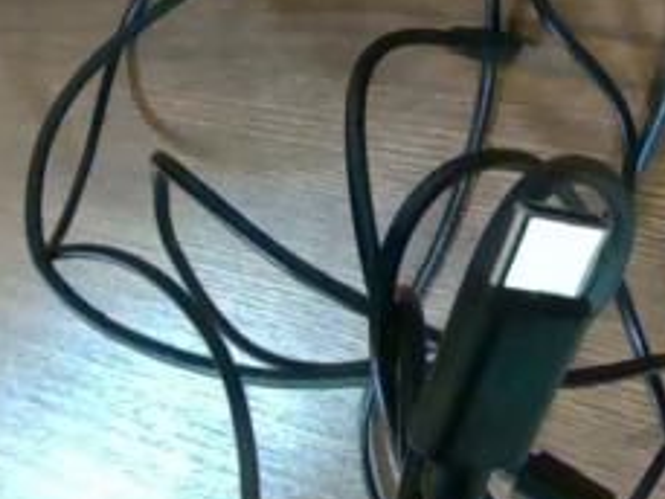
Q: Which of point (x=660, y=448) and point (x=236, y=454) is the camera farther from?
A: point (x=236, y=454)
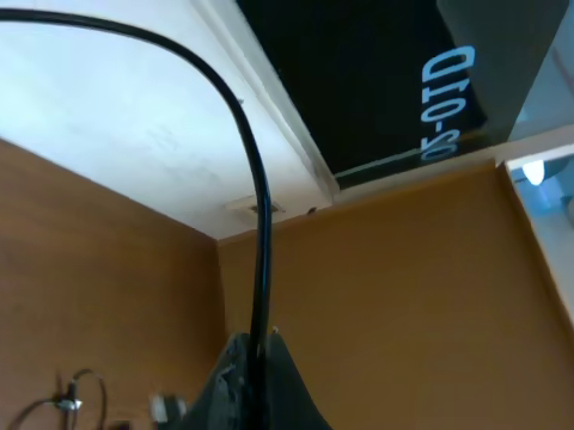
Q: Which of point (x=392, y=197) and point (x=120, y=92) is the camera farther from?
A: point (x=392, y=197)
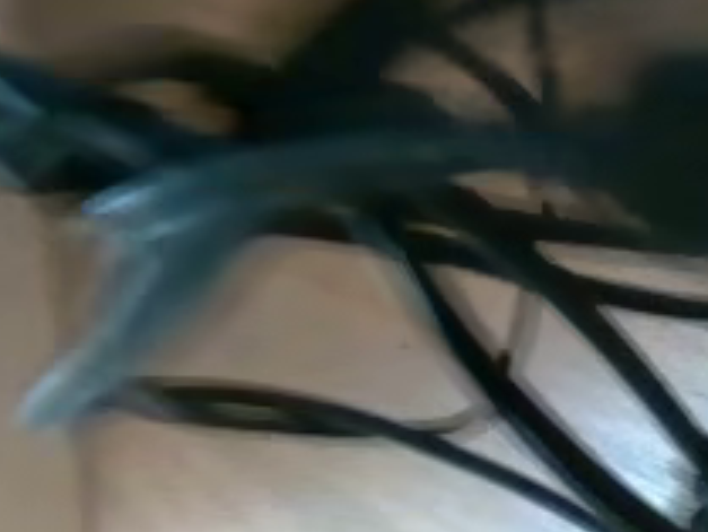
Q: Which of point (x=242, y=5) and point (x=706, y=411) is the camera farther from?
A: point (x=242, y=5)
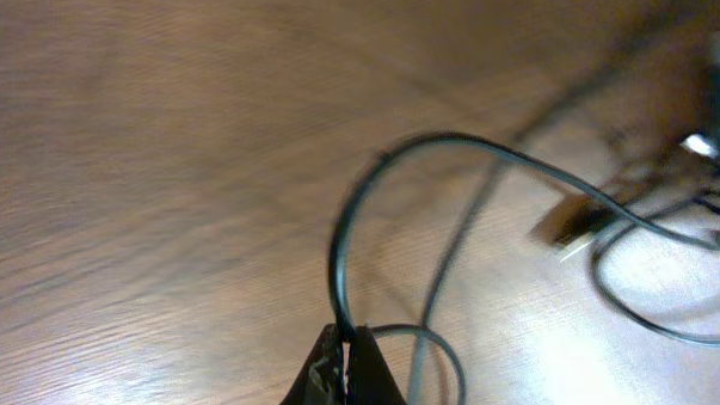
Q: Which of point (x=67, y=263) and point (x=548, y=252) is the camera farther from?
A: point (x=548, y=252)
